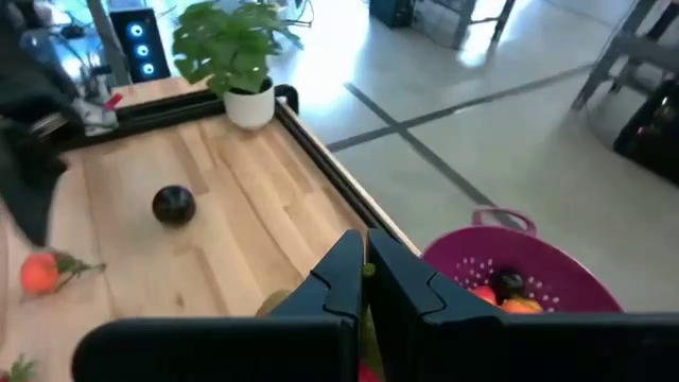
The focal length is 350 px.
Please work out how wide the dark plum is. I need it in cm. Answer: Approximately 5.7 centimetres
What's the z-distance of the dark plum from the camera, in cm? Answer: Approximately 47.8 centimetres
